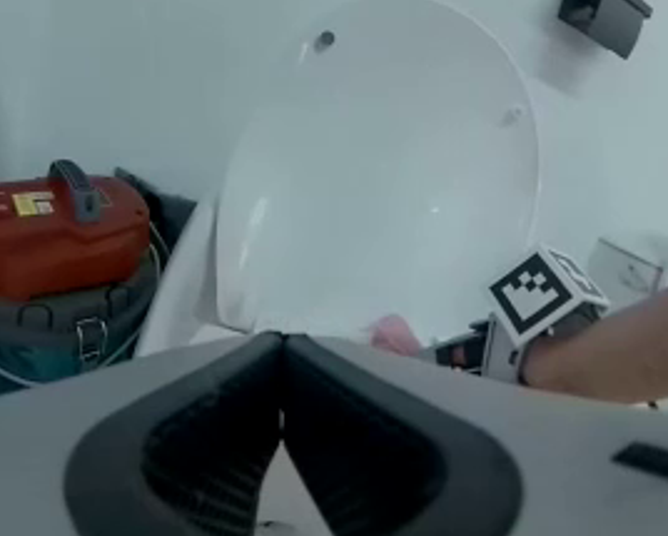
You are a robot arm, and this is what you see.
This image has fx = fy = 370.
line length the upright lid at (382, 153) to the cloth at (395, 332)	20.8 centimeters
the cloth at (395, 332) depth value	45.8 centimeters
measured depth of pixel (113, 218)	46.5 centimeters
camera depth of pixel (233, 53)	60.7 centimeters
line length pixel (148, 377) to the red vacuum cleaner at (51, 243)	43.2 centimeters
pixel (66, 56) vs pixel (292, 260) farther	pixel (66, 56)
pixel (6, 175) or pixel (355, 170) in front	pixel (355, 170)
